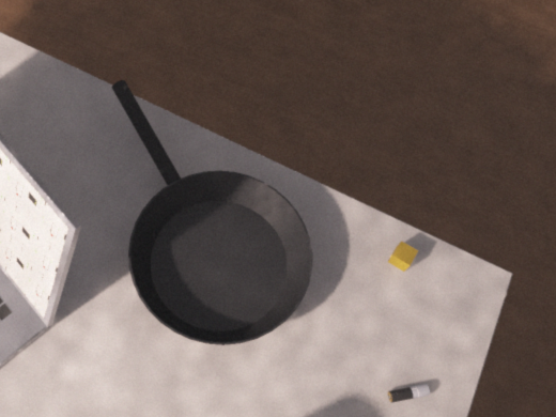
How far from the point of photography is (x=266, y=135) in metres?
1.762

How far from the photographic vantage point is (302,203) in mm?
940

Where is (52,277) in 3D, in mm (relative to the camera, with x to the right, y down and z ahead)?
(-260, 80, 733)

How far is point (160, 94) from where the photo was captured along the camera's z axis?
1.770 metres

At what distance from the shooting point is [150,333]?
2.732ft

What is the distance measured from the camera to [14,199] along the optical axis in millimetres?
715

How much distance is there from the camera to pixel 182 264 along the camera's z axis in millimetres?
872

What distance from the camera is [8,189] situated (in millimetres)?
715

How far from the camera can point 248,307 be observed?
2.828 feet

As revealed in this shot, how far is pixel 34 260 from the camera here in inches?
29.38
